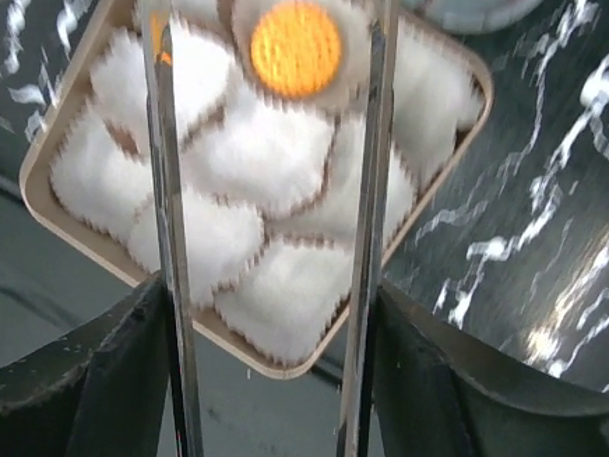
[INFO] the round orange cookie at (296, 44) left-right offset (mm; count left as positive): -13
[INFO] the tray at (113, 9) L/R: left
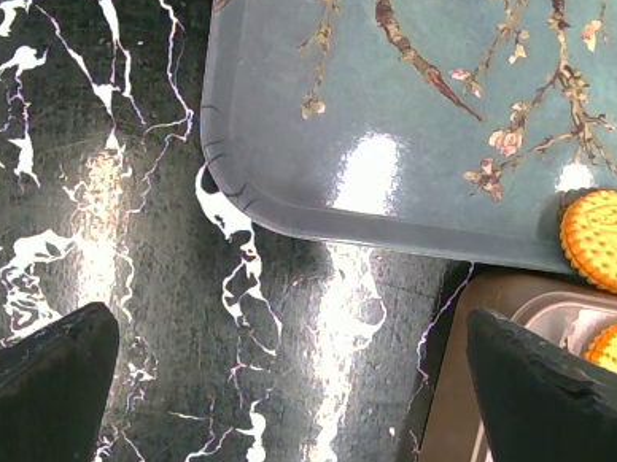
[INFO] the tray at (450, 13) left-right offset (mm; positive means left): -63
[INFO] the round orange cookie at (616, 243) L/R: right
